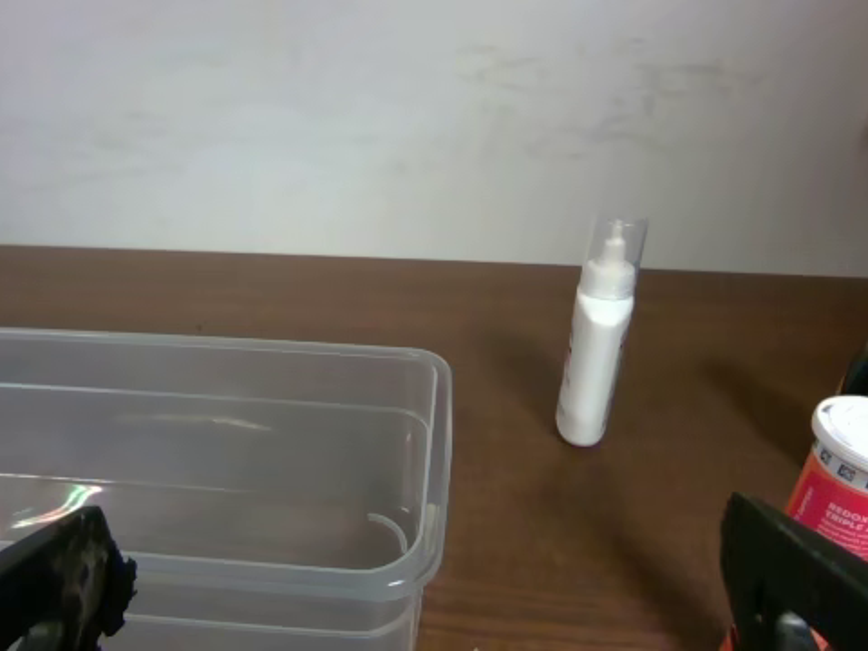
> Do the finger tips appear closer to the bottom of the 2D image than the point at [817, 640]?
no
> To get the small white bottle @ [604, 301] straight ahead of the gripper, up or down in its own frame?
down
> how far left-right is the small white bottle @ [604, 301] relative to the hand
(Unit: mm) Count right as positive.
114
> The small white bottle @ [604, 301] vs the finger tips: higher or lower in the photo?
higher
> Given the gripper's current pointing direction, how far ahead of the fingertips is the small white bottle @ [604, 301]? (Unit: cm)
22.5
